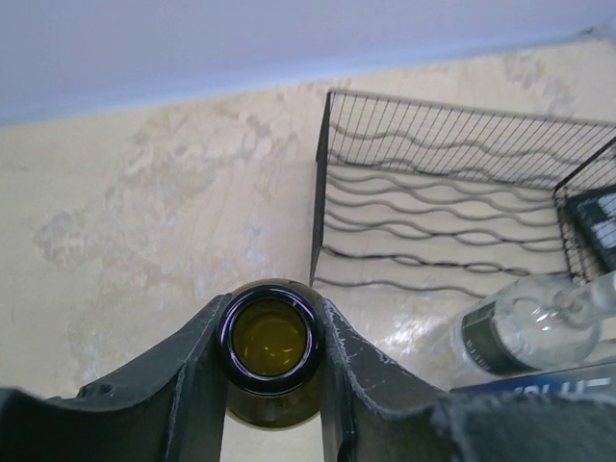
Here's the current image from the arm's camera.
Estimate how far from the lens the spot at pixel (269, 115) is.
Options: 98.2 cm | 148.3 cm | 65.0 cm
65.0 cm
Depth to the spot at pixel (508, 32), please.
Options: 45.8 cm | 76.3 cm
76.3 cm
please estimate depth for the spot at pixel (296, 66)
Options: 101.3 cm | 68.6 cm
68.6 cm
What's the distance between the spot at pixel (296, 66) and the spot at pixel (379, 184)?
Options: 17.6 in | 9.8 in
9.8 in
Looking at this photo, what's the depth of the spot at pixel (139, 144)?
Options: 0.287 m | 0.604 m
0.604 m
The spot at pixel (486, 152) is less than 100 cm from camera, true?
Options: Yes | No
Yes
